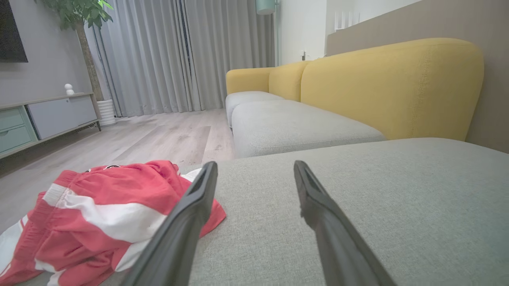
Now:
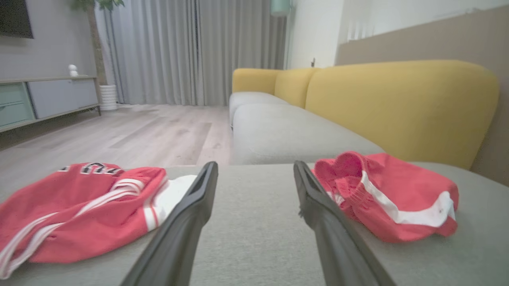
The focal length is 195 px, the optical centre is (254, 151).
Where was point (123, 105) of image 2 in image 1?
[121, 118]
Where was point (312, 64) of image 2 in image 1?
[303, 58]
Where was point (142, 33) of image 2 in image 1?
[132, 46]
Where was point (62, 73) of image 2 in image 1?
[59, 93]
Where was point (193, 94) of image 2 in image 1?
[189, 101]
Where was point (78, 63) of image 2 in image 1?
[72, 82]
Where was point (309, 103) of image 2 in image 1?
[304, 96]
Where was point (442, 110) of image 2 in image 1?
[431, 86]
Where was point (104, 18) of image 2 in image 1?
[94, 34]
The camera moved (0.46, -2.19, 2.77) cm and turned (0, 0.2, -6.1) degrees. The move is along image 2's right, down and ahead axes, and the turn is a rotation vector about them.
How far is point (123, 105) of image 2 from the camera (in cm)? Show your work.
In image 1: (121, 118)
Lens distortion: small
With the camera's turn undone = (121, 118) rotated by (0, -0.2, 6.1) degrees = (124, 104)
Shift in x = 124 - 123 = 1 px, too small to triangulate
Depth ~ 330.3 cm
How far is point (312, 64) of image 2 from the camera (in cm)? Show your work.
In image 1: (303, 58)
Lens distortion: small
With the camera's turn undone = (303, 58) rotated by (0, -0.2, 6.1) degrees = (312, 64)
Shift in x = 312 - 312 = 0 px, too small to triangulate
Depth ~ 229.1 cm
